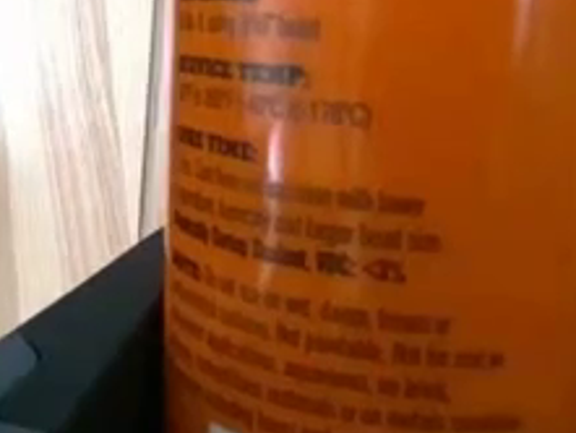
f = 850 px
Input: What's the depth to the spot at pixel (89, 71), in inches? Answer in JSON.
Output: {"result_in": 10.0}
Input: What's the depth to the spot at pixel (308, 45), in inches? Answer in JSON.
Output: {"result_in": 2.5}
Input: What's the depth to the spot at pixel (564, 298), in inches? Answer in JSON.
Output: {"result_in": 2.6}
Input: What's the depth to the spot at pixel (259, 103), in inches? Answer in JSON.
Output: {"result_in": 2.6}
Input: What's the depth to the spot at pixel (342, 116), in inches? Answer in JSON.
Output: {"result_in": 2.5}
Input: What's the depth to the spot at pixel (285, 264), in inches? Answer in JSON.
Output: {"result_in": 2.7}
